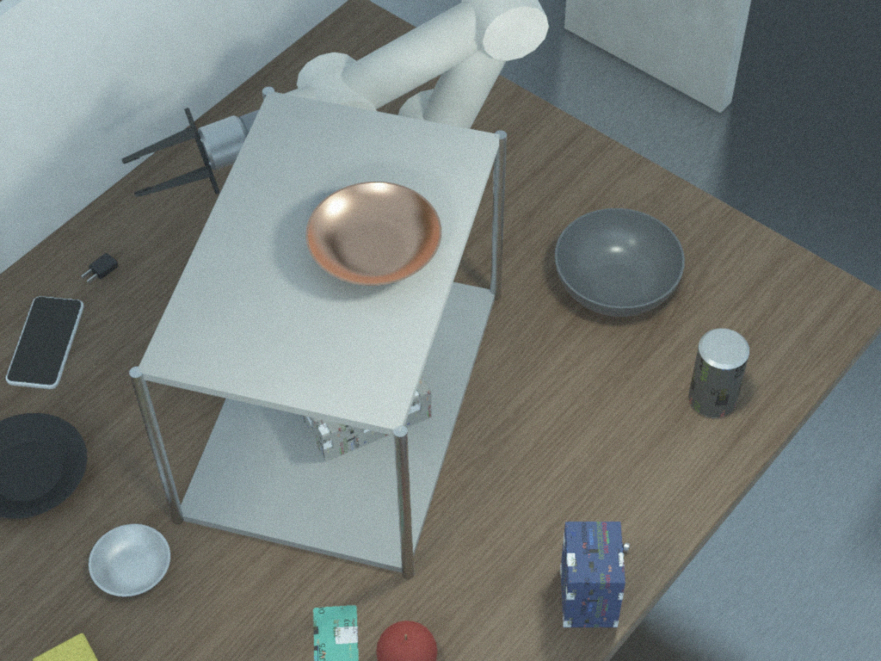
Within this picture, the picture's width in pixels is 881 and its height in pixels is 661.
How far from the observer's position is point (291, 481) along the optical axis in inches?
81.16

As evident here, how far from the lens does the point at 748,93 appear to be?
3430mm

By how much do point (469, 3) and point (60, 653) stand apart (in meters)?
0.996

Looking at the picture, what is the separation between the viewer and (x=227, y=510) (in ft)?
6.680

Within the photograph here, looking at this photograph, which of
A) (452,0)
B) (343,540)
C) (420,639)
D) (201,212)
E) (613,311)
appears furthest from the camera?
(452,0)

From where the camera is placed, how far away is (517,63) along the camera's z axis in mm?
3493

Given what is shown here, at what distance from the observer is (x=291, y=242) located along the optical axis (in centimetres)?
188.9

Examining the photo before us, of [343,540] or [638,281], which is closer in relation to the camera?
[343,540]

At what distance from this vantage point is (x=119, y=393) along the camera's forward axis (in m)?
2.163

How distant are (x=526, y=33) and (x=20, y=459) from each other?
2.901 ft

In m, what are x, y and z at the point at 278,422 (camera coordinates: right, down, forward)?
(-0.218, 0.123, 2.117)

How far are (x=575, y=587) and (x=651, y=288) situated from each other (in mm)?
555

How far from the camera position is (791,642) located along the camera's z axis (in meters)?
2.654

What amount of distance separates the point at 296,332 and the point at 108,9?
0.650m

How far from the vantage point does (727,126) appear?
337.2 centimetres

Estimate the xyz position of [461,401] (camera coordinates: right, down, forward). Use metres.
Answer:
(0.029, 0.097, 2.141)

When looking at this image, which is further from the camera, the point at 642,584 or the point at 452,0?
the point at 452,0
